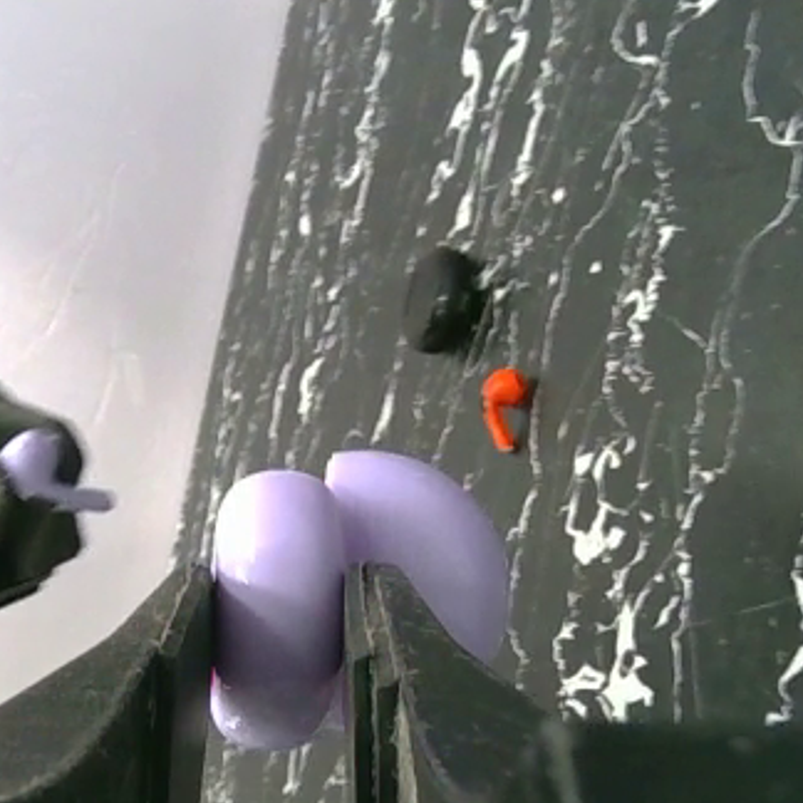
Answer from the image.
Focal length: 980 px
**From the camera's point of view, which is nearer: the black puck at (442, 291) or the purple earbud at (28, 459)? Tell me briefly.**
The purple earbud is closer.

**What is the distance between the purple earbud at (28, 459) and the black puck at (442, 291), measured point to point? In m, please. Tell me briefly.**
Just about 0.234 m.

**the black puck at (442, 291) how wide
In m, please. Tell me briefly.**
0.035 m or so.

